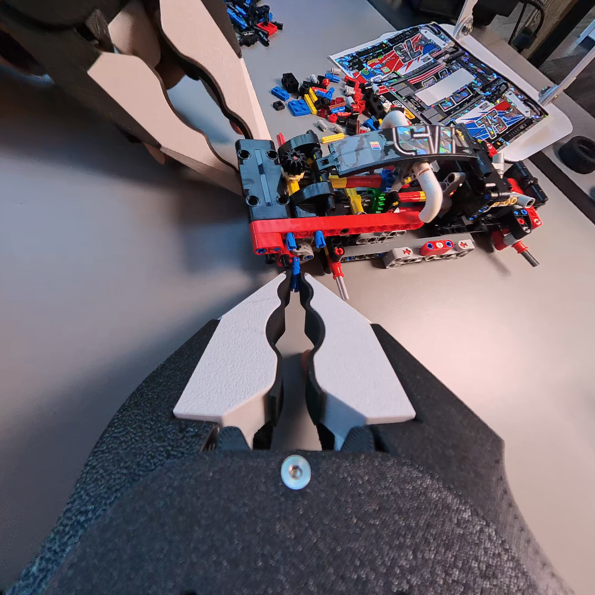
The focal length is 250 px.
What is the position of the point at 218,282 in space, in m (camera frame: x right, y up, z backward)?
(-0.051, 0.010, -0.161)

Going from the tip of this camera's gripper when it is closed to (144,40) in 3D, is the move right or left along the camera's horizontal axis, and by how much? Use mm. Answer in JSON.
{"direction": "left", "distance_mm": 83}

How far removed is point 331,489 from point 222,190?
0.194 meters

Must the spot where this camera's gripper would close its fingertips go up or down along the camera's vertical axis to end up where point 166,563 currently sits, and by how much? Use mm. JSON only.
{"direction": "down", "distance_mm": 56}

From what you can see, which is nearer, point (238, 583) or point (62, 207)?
point (238, 583)

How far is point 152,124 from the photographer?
140 millimetres

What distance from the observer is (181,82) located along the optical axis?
0.222 meters

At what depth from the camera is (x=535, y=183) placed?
197 mm

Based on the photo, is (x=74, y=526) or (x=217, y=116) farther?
(x=217, y=116)

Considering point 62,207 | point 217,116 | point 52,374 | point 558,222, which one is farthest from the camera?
point 558,222

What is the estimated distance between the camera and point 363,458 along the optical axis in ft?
0.169

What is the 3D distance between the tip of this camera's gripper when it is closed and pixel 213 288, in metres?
0.055

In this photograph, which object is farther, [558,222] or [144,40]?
[558,222]

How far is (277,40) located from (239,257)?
0.273 meters

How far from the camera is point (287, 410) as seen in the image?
0.141 meters

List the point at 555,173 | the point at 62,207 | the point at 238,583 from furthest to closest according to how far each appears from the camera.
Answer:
the point at 555,173 > the point at 62,207 > the point at 238,583

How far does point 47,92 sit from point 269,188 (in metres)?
0.209

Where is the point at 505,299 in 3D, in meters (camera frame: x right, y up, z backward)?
(0.163, -0.002, -0.196)

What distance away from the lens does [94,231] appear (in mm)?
160

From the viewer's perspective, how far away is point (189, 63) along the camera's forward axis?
0.445 ft

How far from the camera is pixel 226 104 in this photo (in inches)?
5.77

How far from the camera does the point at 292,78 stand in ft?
0.779

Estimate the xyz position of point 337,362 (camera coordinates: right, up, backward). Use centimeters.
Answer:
(1.3, -2.0, -7.8)

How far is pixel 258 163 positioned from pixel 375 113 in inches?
6.92

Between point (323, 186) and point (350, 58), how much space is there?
0.258 m

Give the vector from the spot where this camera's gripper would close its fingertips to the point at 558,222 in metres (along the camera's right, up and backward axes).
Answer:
(0.251, 0.057, -0.088)

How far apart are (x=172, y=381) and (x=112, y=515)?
31mm
